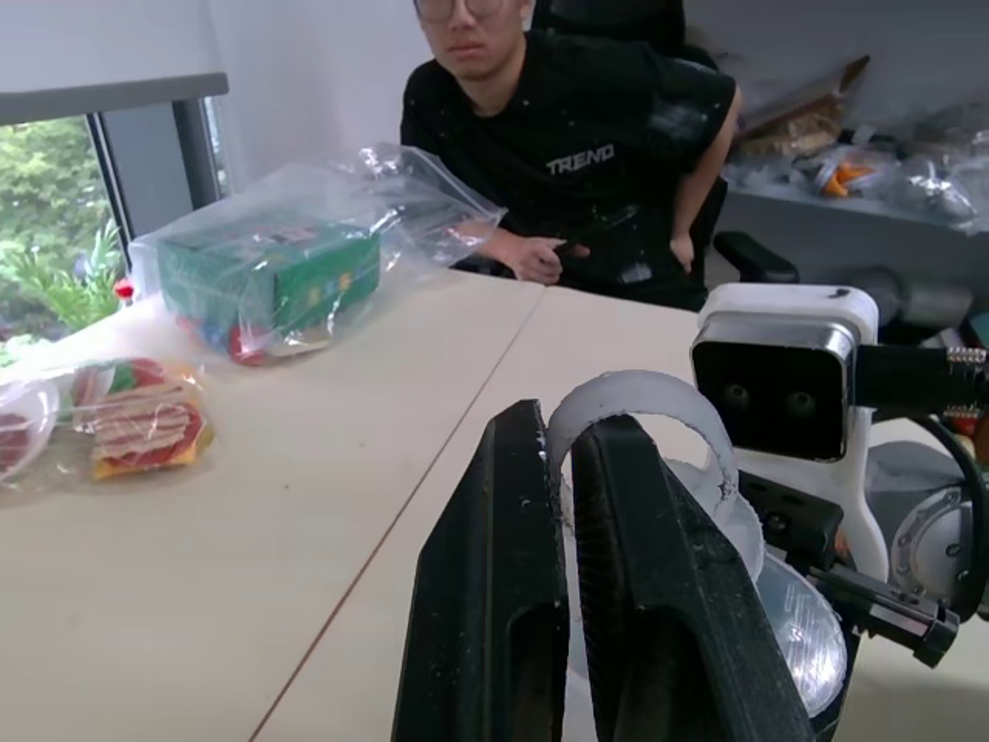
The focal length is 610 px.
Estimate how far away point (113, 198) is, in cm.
102.3
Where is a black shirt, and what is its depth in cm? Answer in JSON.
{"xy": [598, 135], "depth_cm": 92.6}
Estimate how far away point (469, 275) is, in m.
0.748
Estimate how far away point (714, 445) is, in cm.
9.2
